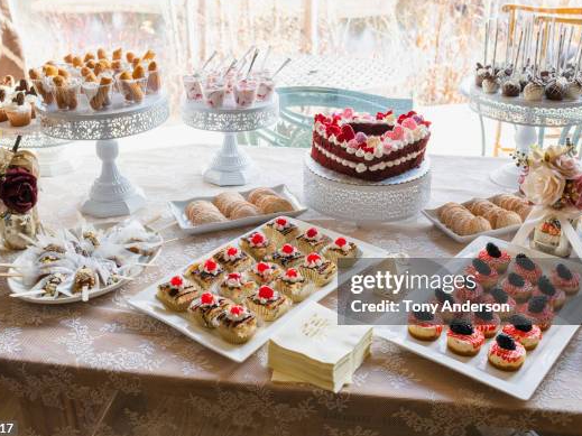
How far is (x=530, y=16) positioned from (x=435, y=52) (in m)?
2.46

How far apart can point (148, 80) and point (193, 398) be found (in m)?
1.02

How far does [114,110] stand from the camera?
1819 millimetres

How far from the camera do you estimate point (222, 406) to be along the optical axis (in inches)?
51.5

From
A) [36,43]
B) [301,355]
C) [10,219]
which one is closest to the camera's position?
[301,355]

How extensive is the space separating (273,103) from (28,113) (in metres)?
0.76

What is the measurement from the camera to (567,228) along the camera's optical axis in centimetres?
158

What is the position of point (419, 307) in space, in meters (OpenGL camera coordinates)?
(0.29, -0.20, -1.43)

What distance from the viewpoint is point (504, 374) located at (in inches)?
49.8

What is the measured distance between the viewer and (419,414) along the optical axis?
4.11 ft

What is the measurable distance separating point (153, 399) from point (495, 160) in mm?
1466

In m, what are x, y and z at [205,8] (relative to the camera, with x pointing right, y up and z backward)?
(-0.59, 1.45, -4.43)

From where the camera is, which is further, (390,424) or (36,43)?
(36,43)

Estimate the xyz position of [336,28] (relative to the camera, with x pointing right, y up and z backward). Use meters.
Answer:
(0.33, 1.37, -4.65)

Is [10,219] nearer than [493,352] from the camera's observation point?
No

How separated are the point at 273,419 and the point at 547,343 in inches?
23.6

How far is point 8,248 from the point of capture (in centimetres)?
170

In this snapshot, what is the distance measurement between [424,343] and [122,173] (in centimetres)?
131

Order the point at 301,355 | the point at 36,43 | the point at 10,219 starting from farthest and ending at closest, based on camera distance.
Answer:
the point at 36,43 > the point at 10,219 > the point at 301,355

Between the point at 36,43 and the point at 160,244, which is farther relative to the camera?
the point at 36,43

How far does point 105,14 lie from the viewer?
444 centimetres

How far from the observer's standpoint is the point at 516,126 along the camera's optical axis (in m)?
2.31

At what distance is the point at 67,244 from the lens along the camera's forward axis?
1618 mm
